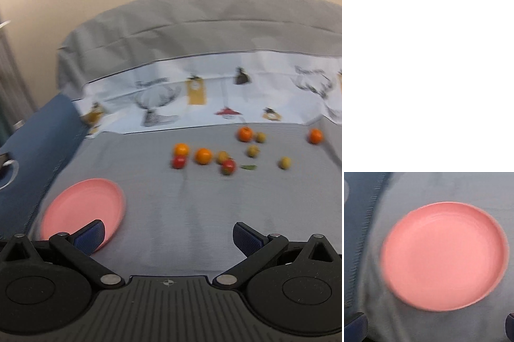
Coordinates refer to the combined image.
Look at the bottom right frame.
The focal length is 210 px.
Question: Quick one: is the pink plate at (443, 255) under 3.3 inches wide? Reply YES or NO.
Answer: NO

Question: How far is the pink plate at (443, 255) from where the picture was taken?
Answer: 13.8 inches

